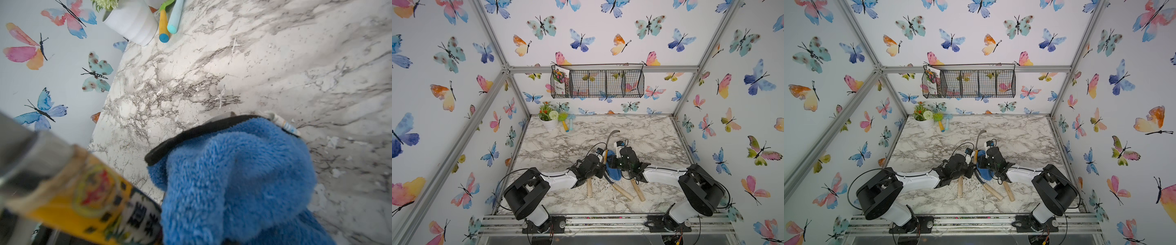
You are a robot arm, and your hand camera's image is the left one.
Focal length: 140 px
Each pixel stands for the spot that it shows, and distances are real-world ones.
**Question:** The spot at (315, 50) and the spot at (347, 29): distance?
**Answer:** ~3.1 cm.

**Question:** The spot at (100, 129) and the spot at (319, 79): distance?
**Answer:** ~57.3 cm.

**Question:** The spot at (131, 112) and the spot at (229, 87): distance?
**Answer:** ~28.7 cm.

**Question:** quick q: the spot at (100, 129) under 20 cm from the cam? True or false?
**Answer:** False.

